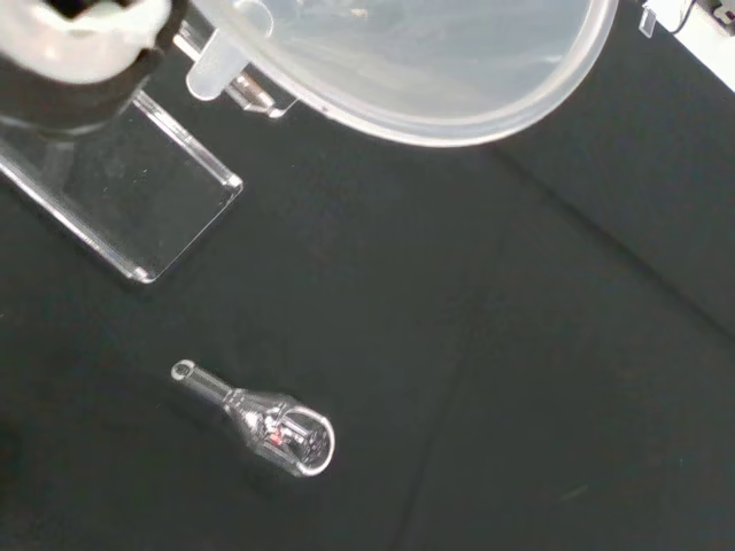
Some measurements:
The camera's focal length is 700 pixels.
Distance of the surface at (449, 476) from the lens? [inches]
18.8 in

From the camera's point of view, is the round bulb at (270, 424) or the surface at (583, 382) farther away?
the surface at (583, 382)

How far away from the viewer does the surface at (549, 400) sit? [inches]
21.5 in

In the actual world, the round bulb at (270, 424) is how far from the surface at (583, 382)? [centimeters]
27.7 cm

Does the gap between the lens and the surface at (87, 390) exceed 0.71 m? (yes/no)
no

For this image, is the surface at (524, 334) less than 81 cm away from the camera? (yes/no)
yes

